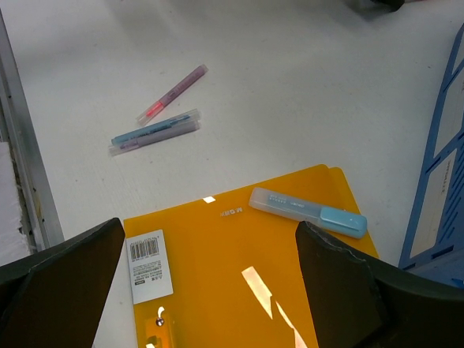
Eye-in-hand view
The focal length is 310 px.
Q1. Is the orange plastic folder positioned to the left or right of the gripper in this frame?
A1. right

